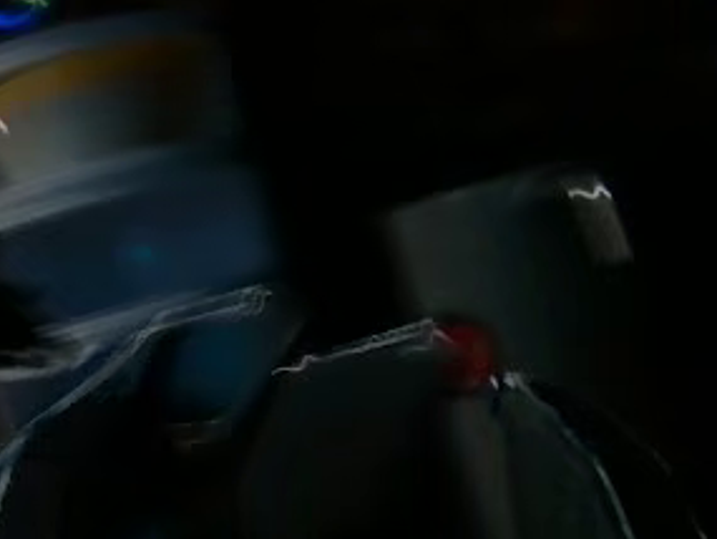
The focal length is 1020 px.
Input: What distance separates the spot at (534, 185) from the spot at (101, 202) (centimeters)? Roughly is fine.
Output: 29
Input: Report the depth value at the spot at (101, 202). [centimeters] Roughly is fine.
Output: 64
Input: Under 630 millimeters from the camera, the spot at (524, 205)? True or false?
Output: True.
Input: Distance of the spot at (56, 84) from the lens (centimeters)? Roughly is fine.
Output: 62
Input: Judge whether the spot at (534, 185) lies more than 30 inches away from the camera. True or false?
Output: False.
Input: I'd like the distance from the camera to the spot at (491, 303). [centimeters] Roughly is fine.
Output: 50
